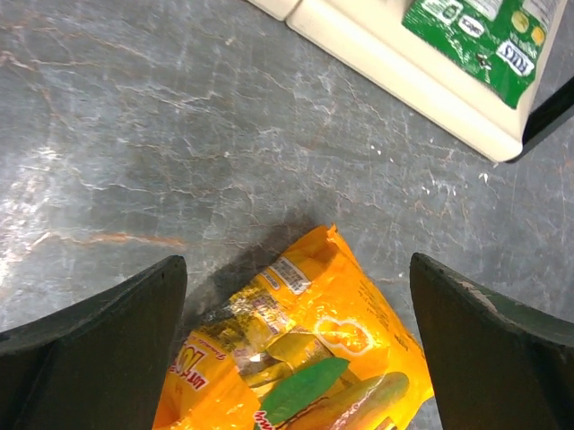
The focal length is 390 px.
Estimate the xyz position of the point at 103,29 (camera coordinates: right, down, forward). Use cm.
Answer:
(-10.3, -10.4, 22.0)

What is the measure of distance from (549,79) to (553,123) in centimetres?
10.1

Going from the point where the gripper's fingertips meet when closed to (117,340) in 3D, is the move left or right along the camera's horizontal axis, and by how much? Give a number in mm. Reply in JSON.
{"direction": "left", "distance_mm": 45}

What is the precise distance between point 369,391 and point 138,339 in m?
0.159

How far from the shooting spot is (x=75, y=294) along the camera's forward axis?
22.4cm

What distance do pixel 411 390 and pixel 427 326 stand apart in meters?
0.136

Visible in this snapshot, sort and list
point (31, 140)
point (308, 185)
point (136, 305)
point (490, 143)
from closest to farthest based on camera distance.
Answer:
1. point (136, 305)
2. point (31, 140)
3. point (308, 185)
4. point (490, 143)

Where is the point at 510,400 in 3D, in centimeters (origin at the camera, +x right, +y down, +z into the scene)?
(4.5, 3.8, 7.6)

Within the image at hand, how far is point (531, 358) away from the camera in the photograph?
0.069 m

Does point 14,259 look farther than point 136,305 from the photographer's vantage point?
Yes

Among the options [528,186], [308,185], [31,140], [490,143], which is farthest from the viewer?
[528,186]

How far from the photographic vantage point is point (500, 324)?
81 millimetres

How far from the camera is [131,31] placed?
0.225 metres

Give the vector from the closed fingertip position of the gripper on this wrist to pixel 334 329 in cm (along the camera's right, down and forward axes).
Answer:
(2.4, 4.8, 7.9)

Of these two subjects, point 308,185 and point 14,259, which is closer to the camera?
point 14,259

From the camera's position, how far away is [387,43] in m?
0.264

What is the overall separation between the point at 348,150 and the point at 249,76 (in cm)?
8.9

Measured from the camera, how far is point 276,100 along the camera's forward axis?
0.264m

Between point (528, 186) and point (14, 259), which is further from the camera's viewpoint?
point (528, 186)

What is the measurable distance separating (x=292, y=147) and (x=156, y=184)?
9.4 centimetres

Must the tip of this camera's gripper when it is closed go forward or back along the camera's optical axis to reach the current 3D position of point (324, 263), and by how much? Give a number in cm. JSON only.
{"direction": "forward", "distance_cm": 8.1}

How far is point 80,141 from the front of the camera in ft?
0.720

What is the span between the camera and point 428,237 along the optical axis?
0.329 m

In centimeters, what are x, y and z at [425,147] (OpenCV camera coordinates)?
(11.6, -5.7, 32.1)

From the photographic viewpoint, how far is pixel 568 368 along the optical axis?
6.0 cm

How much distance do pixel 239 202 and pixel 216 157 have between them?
0.033 meters

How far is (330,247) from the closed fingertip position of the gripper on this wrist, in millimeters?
94
